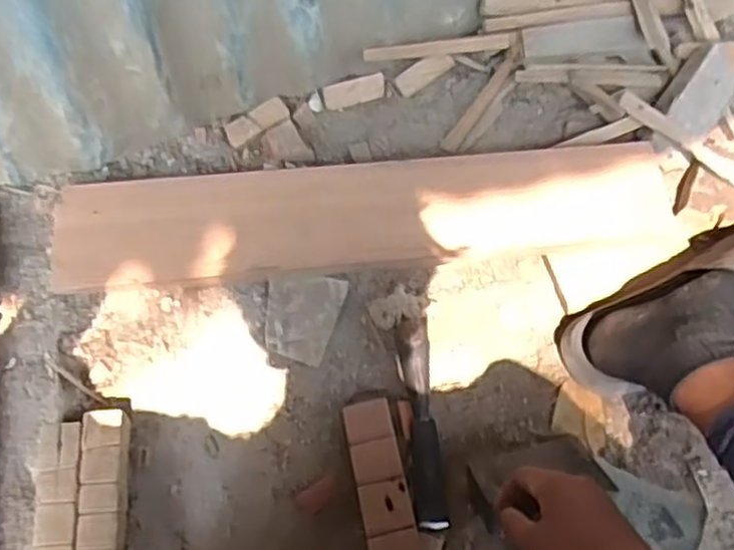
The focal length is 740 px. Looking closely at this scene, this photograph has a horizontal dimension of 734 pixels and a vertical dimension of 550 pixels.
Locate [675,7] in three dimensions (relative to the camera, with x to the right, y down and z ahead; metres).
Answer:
(0.341, -0.296, 0.815)

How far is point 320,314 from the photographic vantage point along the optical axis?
68.5cm

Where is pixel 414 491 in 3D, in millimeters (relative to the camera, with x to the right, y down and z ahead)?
(39, 180, 612)

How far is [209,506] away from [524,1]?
585 mm

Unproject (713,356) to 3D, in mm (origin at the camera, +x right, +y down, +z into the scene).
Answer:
(265, 63, 563)

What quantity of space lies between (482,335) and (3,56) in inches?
19.10

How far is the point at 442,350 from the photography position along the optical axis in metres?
0.689

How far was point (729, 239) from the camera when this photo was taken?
696mm

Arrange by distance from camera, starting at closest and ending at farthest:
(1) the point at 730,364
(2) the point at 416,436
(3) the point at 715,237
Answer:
(1) the point at 730,364
(2) the point at 416,436
(3) the point at 715,237

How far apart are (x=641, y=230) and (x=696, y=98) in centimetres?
15.3

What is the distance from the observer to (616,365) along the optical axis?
0.623m

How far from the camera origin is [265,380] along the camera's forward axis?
66.2cm

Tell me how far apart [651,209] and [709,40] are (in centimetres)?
21.3

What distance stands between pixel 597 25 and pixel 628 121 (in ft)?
0.357

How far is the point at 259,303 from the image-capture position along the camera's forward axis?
688 millimetres

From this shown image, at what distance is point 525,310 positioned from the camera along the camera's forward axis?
71.3cm

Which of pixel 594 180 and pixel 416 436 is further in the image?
pixel 594 180

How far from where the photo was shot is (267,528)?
1.996 feet

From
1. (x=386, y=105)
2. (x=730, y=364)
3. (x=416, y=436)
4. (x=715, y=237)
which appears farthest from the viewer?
(x=386, y=105)

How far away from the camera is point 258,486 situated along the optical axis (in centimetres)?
62.4

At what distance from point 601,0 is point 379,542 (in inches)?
23.15

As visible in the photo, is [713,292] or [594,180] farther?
[594,180]

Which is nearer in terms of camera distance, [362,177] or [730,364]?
[730,364]
